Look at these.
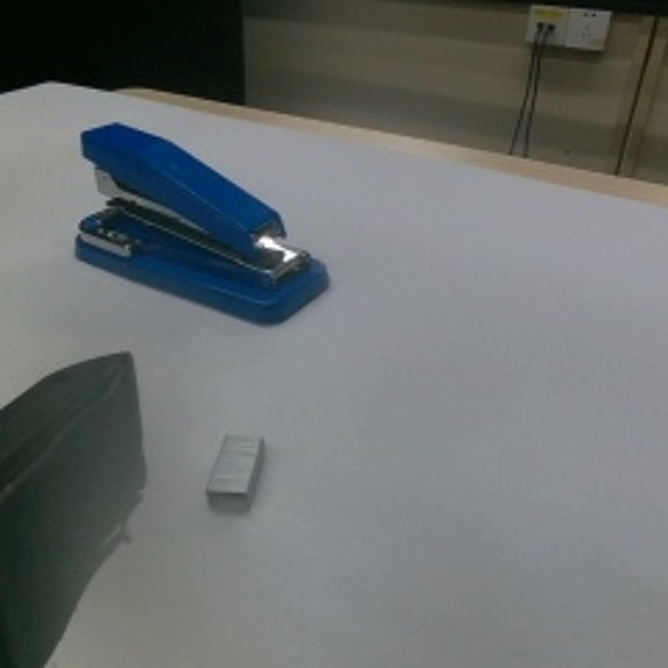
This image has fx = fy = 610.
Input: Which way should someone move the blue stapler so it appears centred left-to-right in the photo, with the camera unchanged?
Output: right
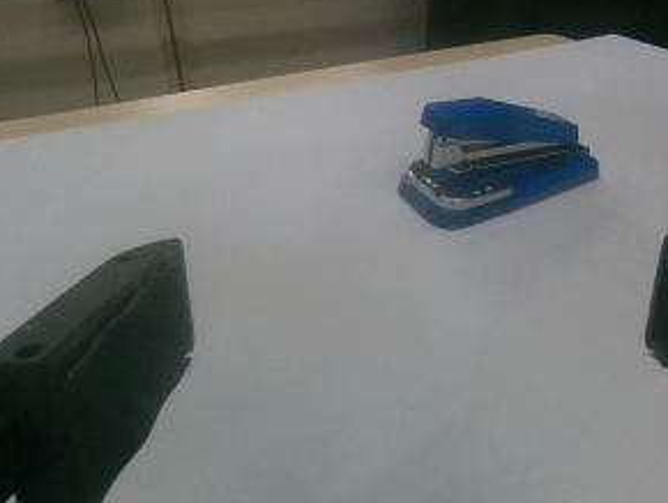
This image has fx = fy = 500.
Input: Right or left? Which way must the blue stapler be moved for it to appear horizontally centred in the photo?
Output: left
